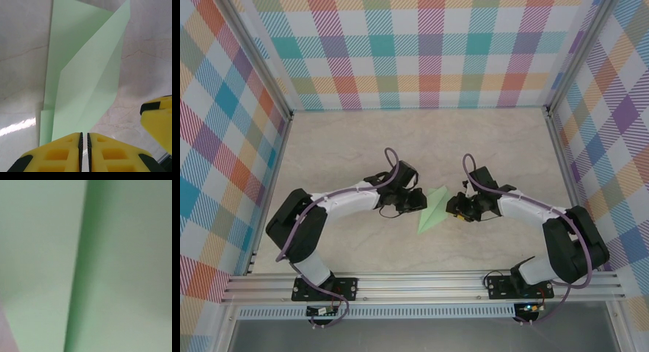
Find which of the paper located at x=107, y=258 and pixel x=150, y=184 lies farther from the camera.
=> the paper located at x=107, y=258
Find which of pixel x=4, y=336 and pixel x=156, y=332 lies farther from the camera.
=> pixel x=4, y=336
Report the depth value at pixel x=123, y=292. Report lengths in cm.
=> 13.2 centimetres
How far off is pixel x=59, y=227 from whoever took this picture, in cm?
=> 15.2 centimetres
What's the 3D distance pixel x=123, y=292 to the paper located at x=107, y=258, in cm?
=> 1.7 centimetres
Estimate how far pixel x=4, y=336 lies from pixel x=59, y=227 in the physical scene. Report lengths in cm.
=> 11.5 centimetres
How much distance separates the camera from pixel x=104, y=295, in cm?
=> 14.1 centimetres
Give me the range from the camera to pixel x=116, y=299. Report lengths in cm.
=> 13.6 centimetres
